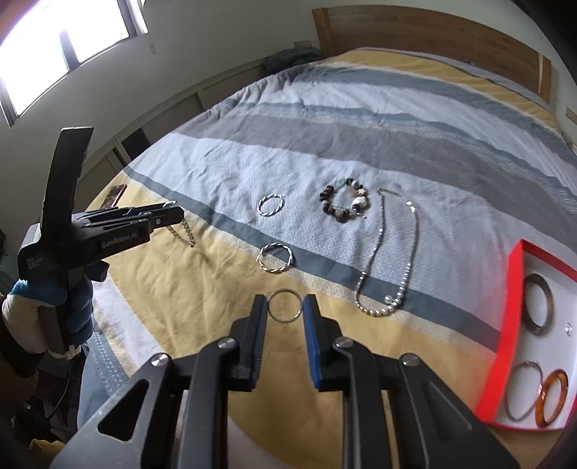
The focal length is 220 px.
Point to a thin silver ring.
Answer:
[285,305]

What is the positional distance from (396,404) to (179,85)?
1585mm

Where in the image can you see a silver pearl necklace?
(393,253)

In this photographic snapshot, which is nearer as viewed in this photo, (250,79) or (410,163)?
(410,163)

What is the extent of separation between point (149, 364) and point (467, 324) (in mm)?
244

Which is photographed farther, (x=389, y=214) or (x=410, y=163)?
(x=410, y=163)

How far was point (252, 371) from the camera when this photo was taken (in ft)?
0.224

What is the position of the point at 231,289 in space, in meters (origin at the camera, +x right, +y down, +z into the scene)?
(-0.059, 0.052, 0.237)

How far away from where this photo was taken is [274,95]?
2.232ft

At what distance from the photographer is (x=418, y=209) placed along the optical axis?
244 mm

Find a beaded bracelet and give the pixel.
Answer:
[344, 204]

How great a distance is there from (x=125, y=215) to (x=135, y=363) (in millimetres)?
181

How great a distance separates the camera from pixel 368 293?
20.0 cm

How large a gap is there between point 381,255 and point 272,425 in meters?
0.198

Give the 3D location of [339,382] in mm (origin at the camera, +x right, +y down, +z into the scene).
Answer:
(19, 49, 65)

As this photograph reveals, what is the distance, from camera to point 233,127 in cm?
52.4

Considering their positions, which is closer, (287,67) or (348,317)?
(348,317)

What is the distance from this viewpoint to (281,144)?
41.5 centimetres

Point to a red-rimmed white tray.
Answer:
(514,325)

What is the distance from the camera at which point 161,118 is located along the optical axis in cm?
104.6

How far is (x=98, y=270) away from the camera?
15.3 cm
